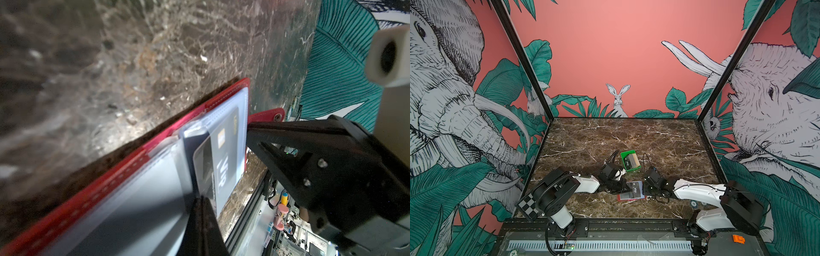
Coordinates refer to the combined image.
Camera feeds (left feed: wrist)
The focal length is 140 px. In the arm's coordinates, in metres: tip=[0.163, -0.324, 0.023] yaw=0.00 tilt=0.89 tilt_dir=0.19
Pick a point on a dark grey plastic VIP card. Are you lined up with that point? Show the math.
Dark grey plastic VIP card: at (224, 163)
Spot straight below the gripper: (187, 198)
Offset right in the picture ≈ 0.028 m
Offset up in the picture ≈ 0.017 m
Picture right, in the arm's axes = (cos(yaw), sin(yaw)) = (cos(0.00), sin(0.00)) = (1.000, 0.000)
Picture up, in the arm's axes = (-sin(yaw), cos(yaw)) = (0.000, 1.000)
Move = offset right · picture right + offset up · picture up = 0.028 · (1.000, 0.000) + 0.017 · (0.000, 1.000) = (0.028, 0.017) m
New position = tip + move = (0.163, -0.324) + (0.028, 0.017) = (0.191, -0.307) m
Distance to move = √(0.028² + 0.017²) = 0.033 m
Lined up (within 0.02 m)? 0.033 ≥ 0.02, so no
